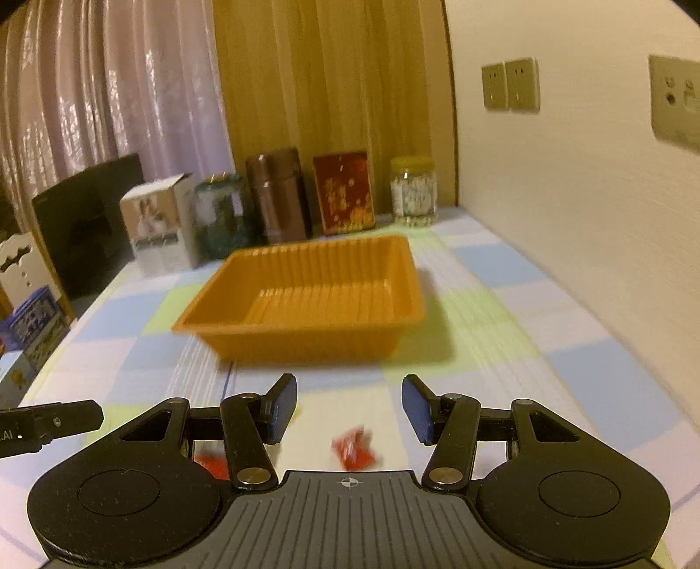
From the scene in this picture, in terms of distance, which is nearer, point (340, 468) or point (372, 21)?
point (340, 468)

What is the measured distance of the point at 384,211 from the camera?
73.4cm

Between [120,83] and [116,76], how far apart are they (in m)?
0.053

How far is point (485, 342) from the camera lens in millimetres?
343

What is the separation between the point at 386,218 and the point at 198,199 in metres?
0.404

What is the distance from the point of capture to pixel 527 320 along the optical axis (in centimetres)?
36.2

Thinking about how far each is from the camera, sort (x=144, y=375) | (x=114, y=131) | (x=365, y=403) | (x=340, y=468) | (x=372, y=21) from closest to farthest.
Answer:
(x=340, y=468)
(x=365, y=403)
(x=144, y=375)
(x=372, y=21)
(x=114, y=131)

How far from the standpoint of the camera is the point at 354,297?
455 mm

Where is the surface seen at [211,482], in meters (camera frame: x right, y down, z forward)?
(-0.027, 0.035, 0.053)

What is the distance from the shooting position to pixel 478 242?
564 mm

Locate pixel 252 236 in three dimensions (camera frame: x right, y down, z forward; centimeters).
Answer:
(-19.7, -13.6, 63.9)

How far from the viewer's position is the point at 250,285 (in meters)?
0.488

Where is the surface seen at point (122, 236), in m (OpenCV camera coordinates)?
(-0.638, -0.189, 0.750)

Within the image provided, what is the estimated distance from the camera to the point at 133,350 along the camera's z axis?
15.76 inches

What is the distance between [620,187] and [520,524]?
0.391 meters

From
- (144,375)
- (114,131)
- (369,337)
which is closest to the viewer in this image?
(369,337)

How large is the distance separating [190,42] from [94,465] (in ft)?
5.628

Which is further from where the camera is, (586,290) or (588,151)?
(586,290)

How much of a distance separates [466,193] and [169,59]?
57.92 inches

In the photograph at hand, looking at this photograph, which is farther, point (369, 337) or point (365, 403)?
point (369, 337)

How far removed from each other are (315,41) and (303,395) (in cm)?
65.9

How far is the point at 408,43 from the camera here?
20.97 inches

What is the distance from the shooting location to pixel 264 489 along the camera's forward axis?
0.053 m
